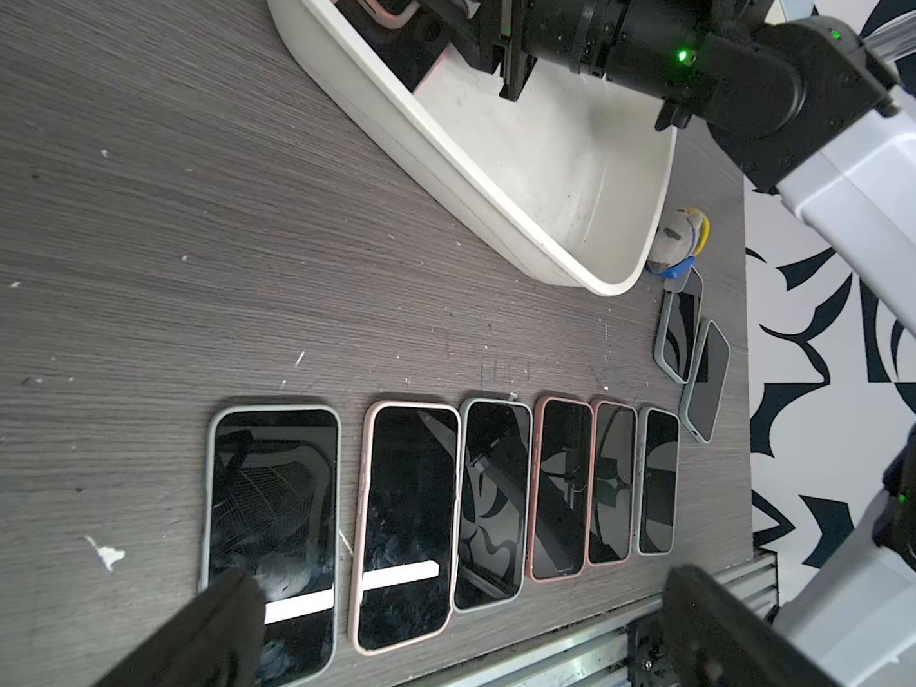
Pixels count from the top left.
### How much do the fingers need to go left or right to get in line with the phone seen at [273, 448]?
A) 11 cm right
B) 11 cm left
B)

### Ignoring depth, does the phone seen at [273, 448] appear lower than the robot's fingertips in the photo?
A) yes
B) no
B)

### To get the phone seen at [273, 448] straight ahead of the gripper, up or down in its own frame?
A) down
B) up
A)

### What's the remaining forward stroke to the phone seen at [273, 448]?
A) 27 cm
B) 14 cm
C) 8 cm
B)

